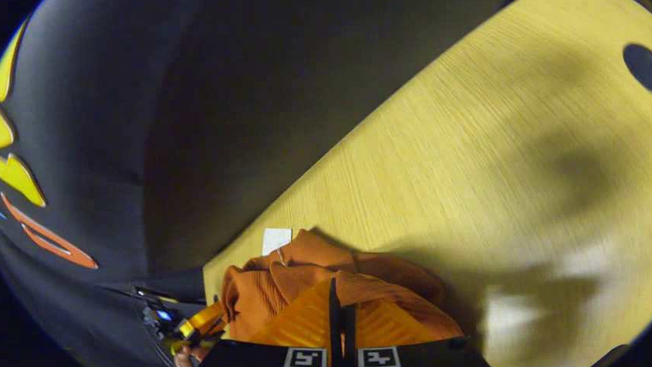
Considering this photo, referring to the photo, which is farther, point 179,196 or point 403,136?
point 179,196

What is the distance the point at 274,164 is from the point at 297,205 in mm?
76

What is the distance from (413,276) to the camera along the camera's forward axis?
0.537 feet

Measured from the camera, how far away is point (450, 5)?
138 millimetres

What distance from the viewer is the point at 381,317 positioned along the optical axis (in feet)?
0.30

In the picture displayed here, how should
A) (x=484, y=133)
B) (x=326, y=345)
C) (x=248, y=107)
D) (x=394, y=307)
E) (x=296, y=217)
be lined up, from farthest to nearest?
(x=296, y=217) > (x=248, y=107) > (x=484, y=133) > (x=394, y=307) > (x=326, y=345)

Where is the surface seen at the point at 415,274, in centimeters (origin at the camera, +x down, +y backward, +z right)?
(7.7, -16.4, 6.5)

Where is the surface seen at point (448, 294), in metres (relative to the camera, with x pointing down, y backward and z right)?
(0.093, -0.149, 0.087)

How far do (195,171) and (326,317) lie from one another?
210mm

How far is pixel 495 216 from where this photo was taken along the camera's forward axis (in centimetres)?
13.7

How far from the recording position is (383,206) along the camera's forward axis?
0.713 ft

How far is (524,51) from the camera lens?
0.13 metres

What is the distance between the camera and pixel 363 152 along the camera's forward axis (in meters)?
0.25

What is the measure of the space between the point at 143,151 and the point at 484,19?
35.1 cm

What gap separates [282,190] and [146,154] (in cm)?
20.7

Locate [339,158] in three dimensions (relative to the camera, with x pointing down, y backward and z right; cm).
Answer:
(-3.3, -28.2, 1.6)

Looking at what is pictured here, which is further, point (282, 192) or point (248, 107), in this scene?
point (282, 192)

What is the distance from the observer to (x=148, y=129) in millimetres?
161

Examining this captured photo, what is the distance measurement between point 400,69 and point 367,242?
187mm

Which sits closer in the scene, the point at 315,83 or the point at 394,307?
the point at 394,307

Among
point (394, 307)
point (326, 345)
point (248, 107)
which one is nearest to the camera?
point (326, 345)

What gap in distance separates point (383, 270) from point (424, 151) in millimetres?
116

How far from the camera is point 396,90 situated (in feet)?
0.76
